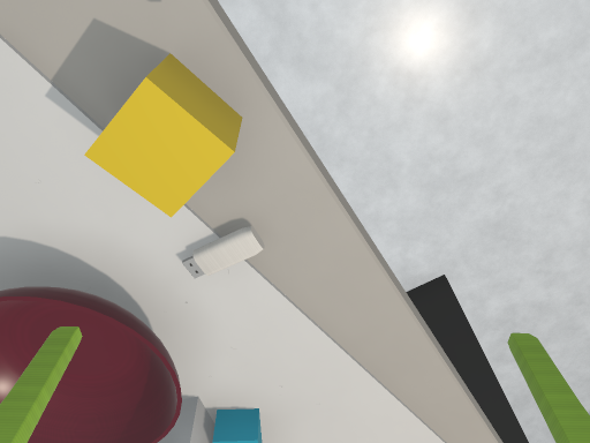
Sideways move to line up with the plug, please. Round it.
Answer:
0.04 m left.
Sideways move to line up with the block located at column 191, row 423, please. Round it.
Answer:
0.08 m left.
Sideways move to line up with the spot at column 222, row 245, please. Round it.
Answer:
0.04 m left.
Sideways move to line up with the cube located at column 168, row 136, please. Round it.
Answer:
0.06 m left.
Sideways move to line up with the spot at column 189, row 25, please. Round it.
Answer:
0.05 m left.
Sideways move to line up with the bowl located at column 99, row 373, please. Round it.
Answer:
0.14 m left.
